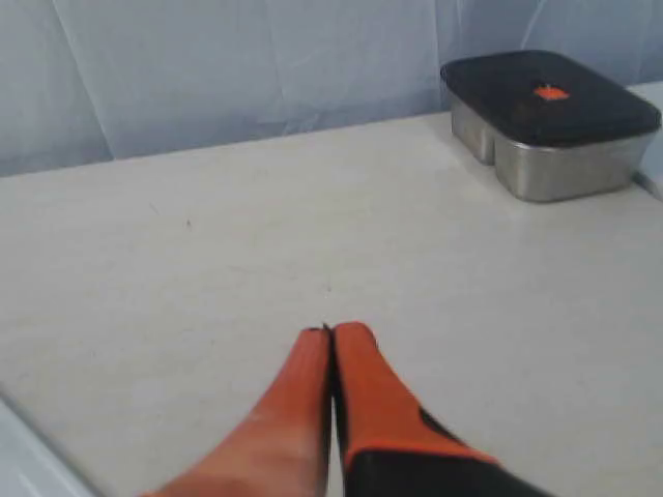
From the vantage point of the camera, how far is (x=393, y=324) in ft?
1.303

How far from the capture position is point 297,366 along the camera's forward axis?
9.6 cm

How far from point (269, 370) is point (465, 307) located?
0.531 ft

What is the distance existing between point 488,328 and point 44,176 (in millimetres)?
559

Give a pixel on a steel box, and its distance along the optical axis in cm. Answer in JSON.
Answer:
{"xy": [549, 124], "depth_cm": 48.8}

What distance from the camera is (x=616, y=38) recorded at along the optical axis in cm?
71.2

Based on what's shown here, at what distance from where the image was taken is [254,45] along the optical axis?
649 mm

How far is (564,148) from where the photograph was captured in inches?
18.56

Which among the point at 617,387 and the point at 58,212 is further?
the point at 58,212

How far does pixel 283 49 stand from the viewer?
0.655 metres

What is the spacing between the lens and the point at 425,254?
0.469 meters

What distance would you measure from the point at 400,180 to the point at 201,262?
9.62 inches

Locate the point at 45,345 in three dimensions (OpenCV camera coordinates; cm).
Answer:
(-22.1, 9.2, 39.9)

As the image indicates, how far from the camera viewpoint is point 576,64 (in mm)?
623

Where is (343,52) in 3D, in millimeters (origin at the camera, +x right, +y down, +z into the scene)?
(17, -227, 668)

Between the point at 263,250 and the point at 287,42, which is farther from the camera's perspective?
the point at 287,42

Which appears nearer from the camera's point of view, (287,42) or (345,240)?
(345,240)

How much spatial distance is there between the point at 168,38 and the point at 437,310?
1.542ft
